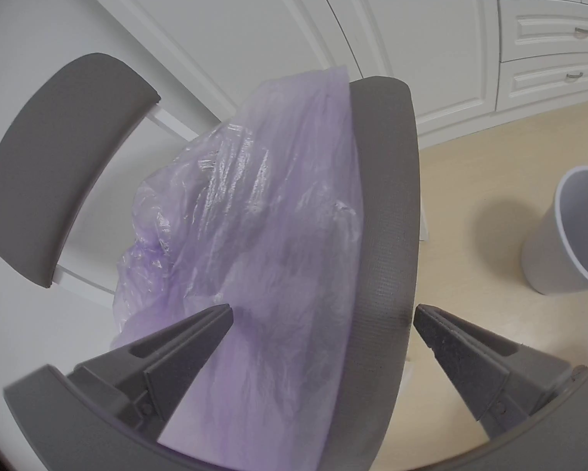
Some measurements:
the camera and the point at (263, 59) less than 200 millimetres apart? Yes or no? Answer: no
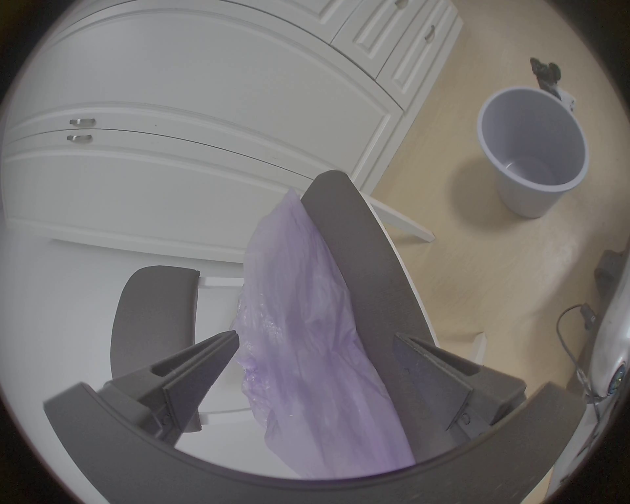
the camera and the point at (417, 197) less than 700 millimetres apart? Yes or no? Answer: yes
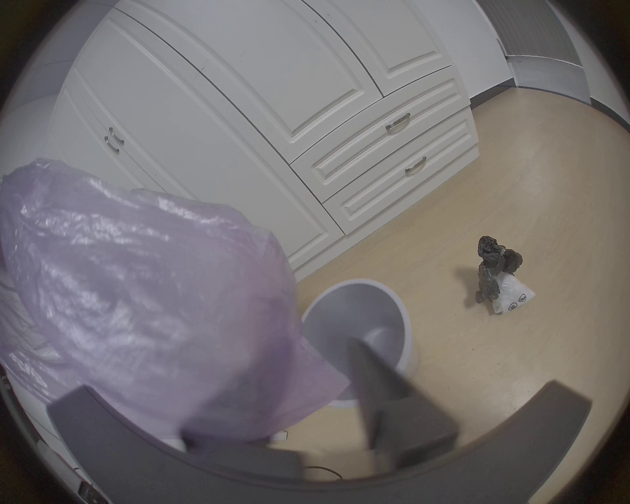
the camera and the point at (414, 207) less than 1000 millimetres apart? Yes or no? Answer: yes
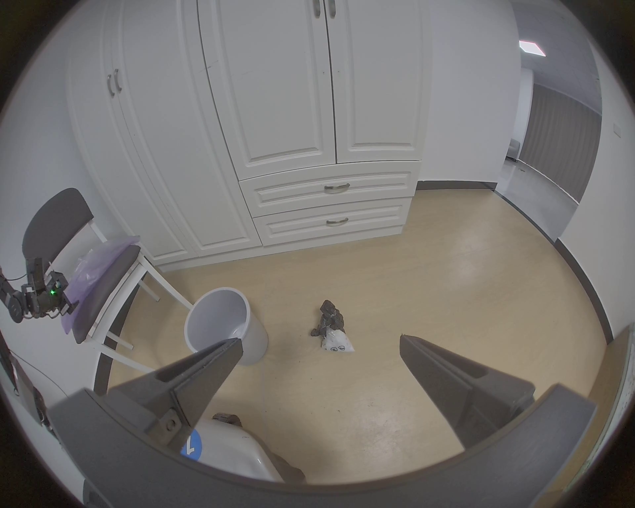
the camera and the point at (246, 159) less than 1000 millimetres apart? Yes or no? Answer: yes
